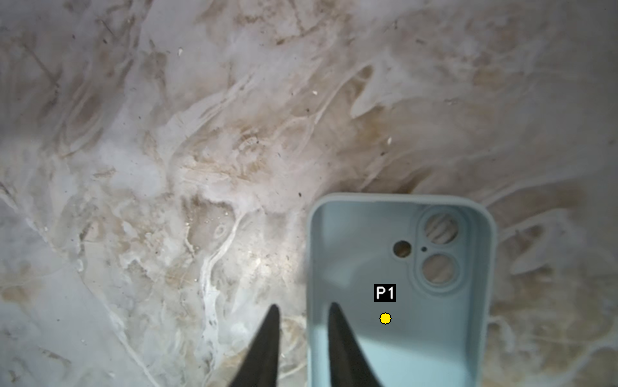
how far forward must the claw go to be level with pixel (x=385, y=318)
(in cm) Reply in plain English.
About 0.7 cm.
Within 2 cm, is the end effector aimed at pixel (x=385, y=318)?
no
